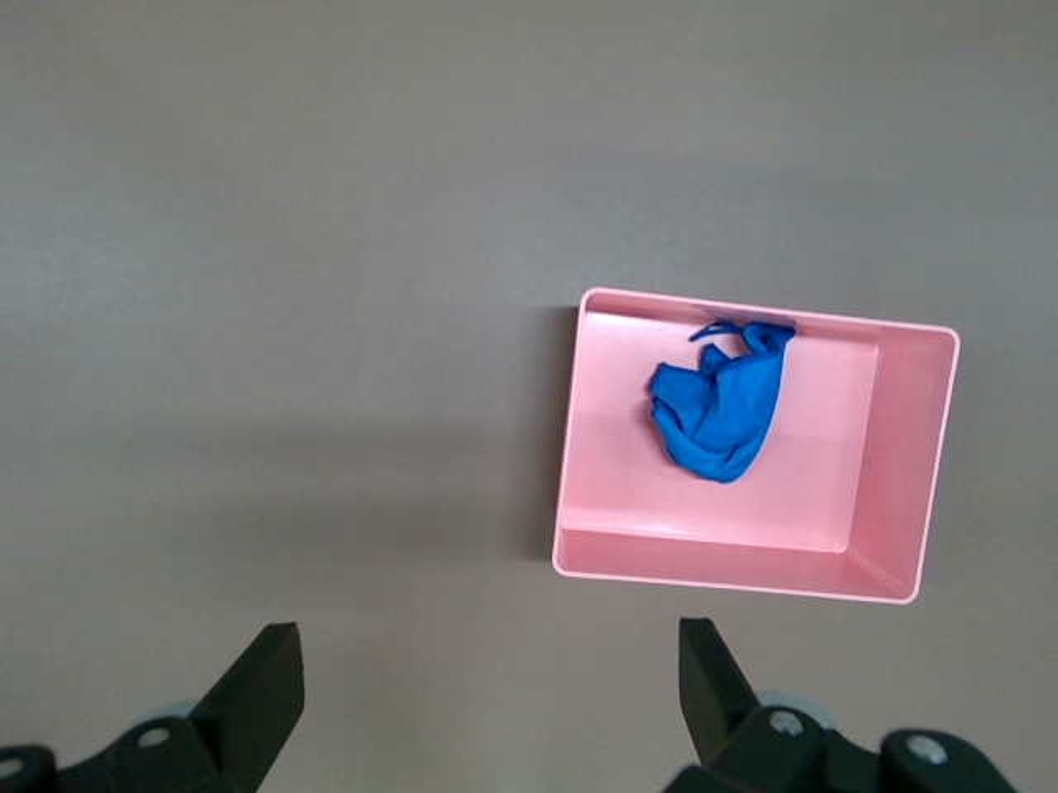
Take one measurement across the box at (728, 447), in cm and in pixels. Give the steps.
Physical size ~ 32.5 cm
Opposite edges: (567, 429), (937, 472)
Size in pixels = sqrt((937 - 567)**2 + (472 - 429)**2) = 372 px
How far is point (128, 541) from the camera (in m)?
0.623
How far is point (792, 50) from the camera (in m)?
0.596
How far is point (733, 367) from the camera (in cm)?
57.7
